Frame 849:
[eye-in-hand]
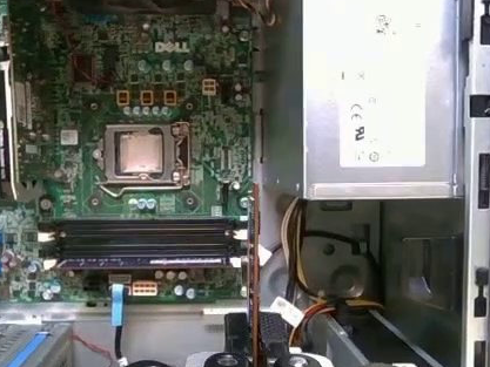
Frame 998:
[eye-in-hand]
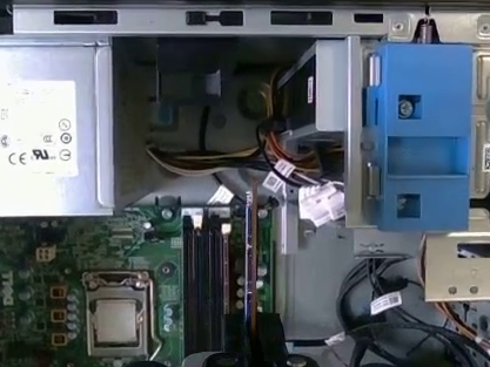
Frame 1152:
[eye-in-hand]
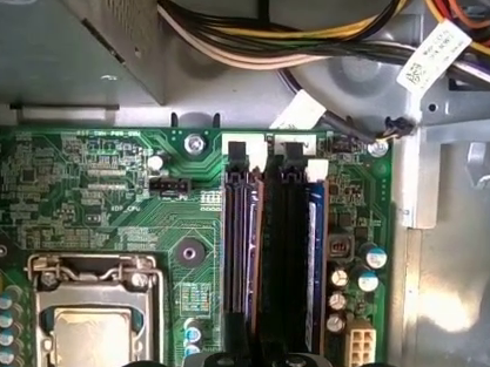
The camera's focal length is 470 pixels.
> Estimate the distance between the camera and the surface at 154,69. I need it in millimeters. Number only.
149
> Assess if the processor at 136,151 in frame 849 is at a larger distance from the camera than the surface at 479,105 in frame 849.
yes
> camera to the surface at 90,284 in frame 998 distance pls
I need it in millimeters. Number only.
347
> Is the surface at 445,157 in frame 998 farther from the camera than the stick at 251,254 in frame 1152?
yes
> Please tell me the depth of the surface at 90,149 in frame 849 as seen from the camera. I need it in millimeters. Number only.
360
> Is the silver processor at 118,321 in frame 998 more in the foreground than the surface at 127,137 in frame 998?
no
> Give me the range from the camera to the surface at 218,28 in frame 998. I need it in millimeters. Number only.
200
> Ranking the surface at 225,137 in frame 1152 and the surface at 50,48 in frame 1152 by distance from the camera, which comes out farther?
surface at 225,137 in frame 1152
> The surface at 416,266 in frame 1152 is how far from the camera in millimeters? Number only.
209
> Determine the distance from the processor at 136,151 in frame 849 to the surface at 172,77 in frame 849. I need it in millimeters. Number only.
65
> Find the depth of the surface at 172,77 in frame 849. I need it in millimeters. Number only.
364
